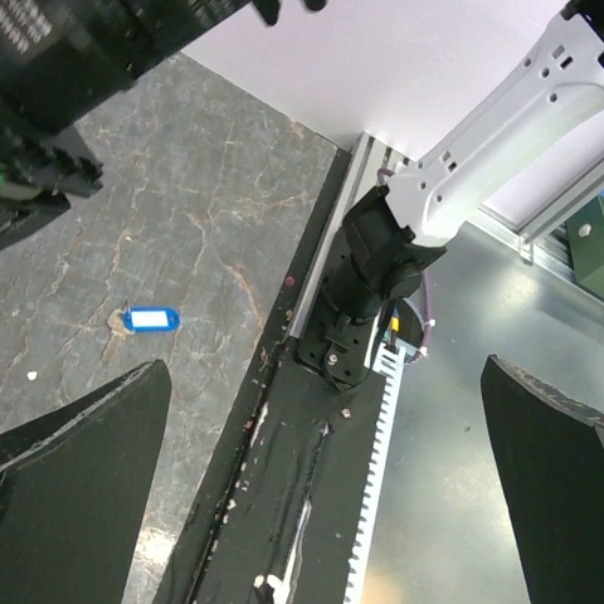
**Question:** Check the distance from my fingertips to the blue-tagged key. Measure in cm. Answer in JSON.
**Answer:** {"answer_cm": 36}

